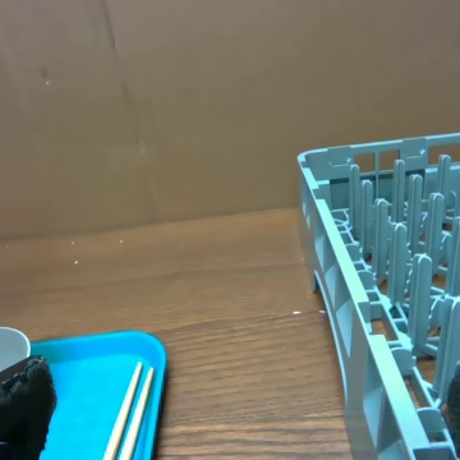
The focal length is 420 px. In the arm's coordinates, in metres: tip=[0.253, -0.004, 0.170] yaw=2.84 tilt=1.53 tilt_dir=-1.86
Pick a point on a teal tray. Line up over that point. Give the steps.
Teal tray: pixel (92, 359)
Where the gripper would land: below the image
Gap right in the image ~ -0.169 m
Gap up in the image ~ 0.211 m
Image right, in the arm's axes = (cos(yaw), sin(yaw)) = (cos(2.84), sin(2.84)) = (-0.955, 0.297)
Image up, in the arm's axes = (-sin(yaw), cos(yaw)) = (-0.297, -0.955)
Move = gap right * image right + gap up * image up = -0.169 * (-0.955, 0.297) + 0.211 * (-0.297, -0.955) = (0.099, -0.252) m
Goal = tip + move = (0.253, -0.004) + (0.099, -0.252) = (0.352, -0.256) m
Distance to move = sqrt(0.099**2 + (-0.252)**2) = 0.271 m
Lined up before moving (within 0.02 m)? 0.271 >= 0.02, so no
